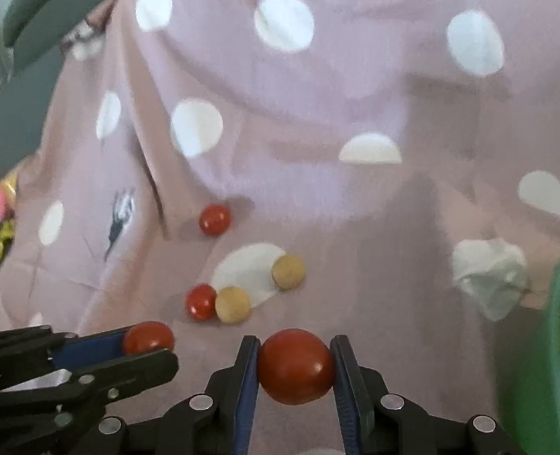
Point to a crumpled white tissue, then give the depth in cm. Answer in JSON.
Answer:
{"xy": [491, 272], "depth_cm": 16.2}

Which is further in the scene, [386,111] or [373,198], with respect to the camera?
[386,111]

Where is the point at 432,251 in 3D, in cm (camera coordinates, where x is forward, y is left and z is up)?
(19.8, -10.7, -1.5)

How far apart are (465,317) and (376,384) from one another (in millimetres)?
103

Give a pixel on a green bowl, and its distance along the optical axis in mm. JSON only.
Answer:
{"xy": [543, 372], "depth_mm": 77}

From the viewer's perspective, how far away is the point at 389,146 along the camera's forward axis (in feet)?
1.030

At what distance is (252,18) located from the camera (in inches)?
11.12

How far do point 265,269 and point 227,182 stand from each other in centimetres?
10.6

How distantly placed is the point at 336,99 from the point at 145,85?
22.9 centimetres

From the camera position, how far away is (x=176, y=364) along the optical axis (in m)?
0.132

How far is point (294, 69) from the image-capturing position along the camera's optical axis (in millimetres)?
301

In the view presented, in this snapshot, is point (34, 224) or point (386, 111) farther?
point (34, 224)

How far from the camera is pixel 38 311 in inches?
11.23

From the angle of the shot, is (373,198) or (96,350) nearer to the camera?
(96,350)

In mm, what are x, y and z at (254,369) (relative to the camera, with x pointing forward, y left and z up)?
(98, 9, -48)

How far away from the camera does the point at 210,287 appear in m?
0.231

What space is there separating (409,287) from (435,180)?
0.104 m

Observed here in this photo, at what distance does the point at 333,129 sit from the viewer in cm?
32.8

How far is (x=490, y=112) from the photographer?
0.261 metres
